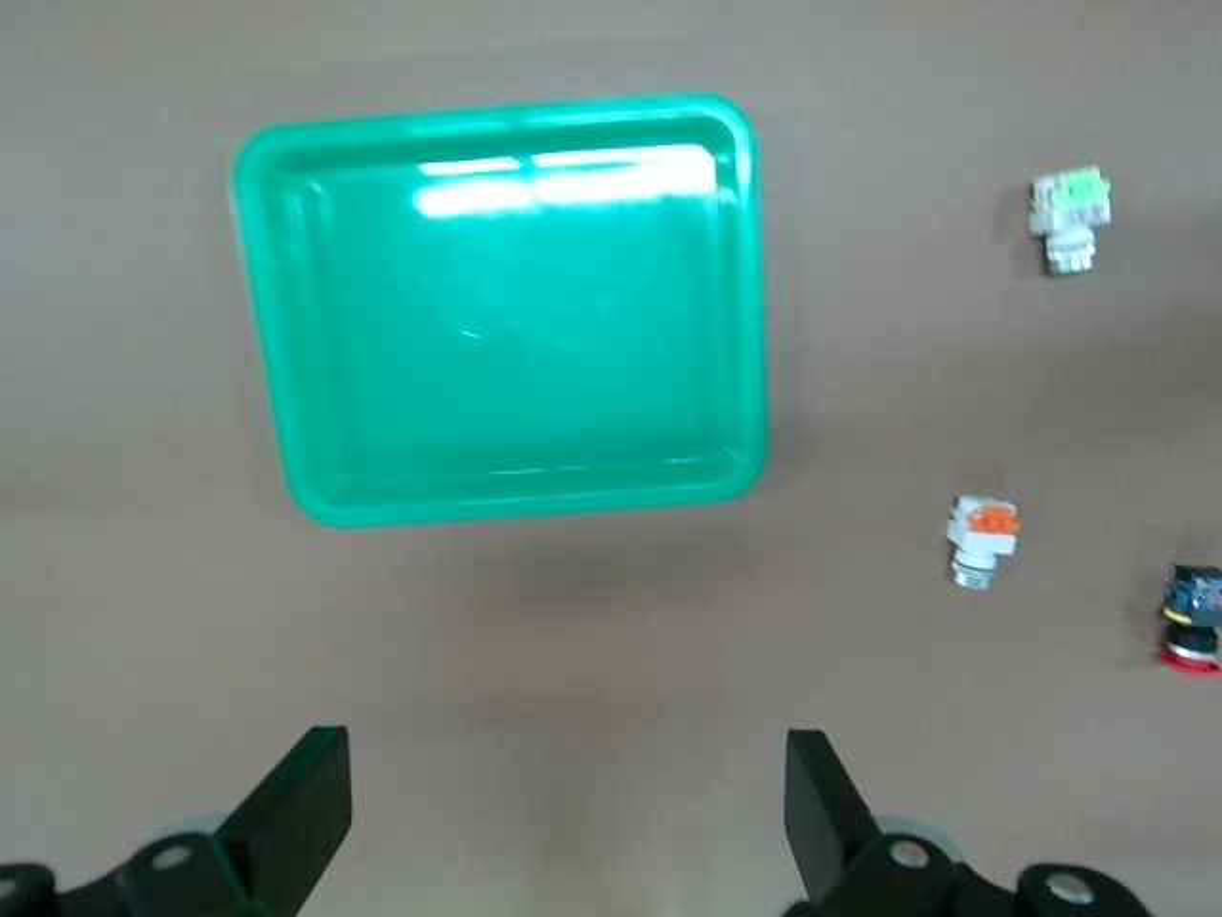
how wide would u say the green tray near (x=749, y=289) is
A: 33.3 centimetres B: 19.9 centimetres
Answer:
A
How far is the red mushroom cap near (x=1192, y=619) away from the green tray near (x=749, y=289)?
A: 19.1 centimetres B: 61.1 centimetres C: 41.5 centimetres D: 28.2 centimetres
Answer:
C
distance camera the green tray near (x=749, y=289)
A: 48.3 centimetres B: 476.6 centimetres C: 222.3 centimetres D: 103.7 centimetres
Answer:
A
